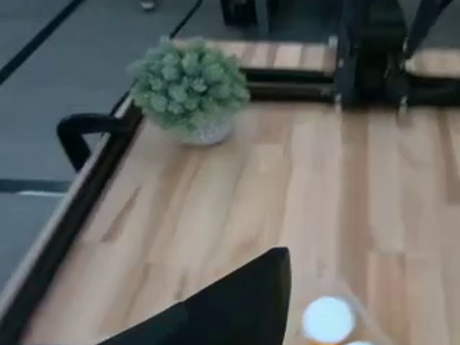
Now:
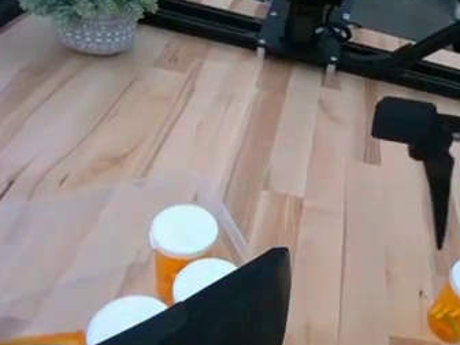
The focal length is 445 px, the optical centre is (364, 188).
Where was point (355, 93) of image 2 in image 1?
[428, 128]
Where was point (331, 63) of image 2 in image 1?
[403, 105]
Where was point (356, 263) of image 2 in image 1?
[459, 308]
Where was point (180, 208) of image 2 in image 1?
[321, 301]
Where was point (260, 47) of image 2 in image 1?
[337, 103]
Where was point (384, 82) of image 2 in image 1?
[452, 107]
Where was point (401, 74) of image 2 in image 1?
out of view
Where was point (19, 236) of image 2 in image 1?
hidden
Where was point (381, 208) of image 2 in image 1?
out of view
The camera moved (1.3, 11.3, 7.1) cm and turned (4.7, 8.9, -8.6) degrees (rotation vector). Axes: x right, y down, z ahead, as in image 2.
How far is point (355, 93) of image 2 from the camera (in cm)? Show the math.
In image 1: (428, 128)
Lens distortion: small
With the camera's turn undone = (428, 128) rotated by (-4.7, -8.9, 8.6) degrees = (364, 170)
Shift in y = 170 - 93 = 77 px
Pixels from centre = 170 - 188 = -18 px
Depth = (focal length * move down - pixels from centre * move ahead) / shift = (445 * 11.3 - (-18) * 7.1) / 77 = (5028.5 - (-127.8)) / 77 = 5156.3 / 77 = 67.0 cm
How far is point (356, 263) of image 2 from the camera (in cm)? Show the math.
In image 1: (459, 308)
Lens distortion: small
With the camera's turn undone = (459, 308) rotated by (-4.7, -8.9, 8.6) degrees = (369, 353)
Shift in y = 353 - 263 = 90 px
Pixels from centre = 353 - 188 = 165 px
Depth = (focal length * move down - pixels from centre * move ahead) / shift = (445 * 11.3 - 165 * 7.1) / 90 = (5028.5 - 1171.5) / 90 = 3857 / 90 = 42.9 cm
